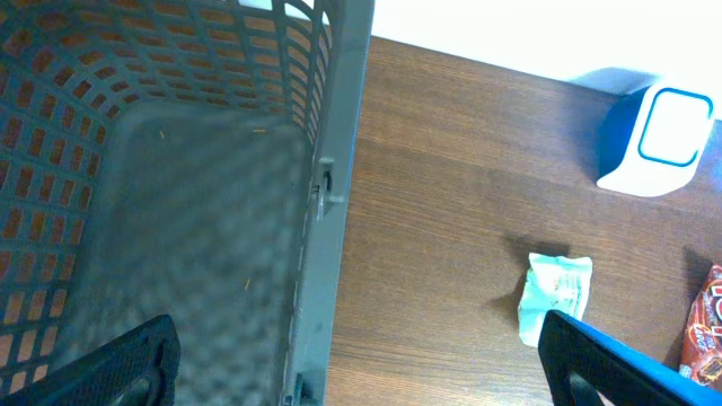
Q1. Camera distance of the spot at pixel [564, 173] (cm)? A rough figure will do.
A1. 49 cm

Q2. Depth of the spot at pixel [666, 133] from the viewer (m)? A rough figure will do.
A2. 0.43 m

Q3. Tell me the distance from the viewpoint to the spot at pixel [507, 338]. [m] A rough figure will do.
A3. 0.45 m

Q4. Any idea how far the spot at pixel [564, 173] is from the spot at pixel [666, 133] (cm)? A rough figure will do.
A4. 12 cm

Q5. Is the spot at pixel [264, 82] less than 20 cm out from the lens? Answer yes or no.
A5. No

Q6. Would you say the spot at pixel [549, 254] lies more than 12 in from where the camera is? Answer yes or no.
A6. Yes

